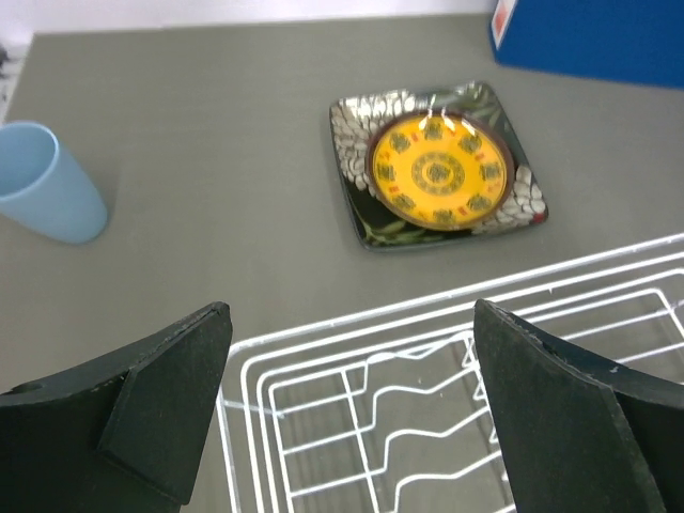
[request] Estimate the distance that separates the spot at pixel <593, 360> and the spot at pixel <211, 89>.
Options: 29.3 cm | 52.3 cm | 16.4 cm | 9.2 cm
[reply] 52.3 cm
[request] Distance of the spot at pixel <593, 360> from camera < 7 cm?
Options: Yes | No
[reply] No
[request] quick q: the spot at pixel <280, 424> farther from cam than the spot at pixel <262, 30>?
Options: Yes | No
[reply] No
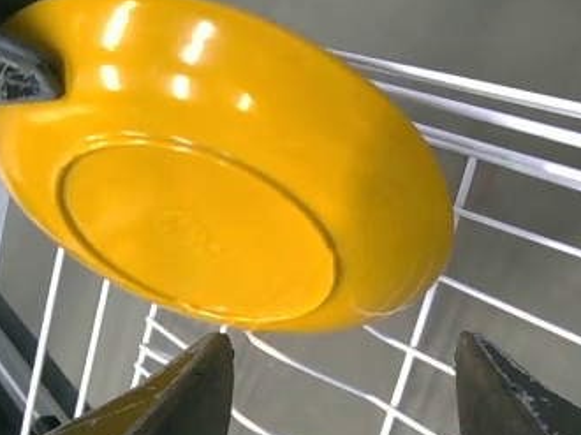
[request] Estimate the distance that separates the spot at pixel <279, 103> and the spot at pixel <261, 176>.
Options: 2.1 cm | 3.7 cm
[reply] 2.1 cm
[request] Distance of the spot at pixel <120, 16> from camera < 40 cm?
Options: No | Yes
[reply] Yes
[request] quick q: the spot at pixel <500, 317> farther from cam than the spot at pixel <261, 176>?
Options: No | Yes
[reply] Yes
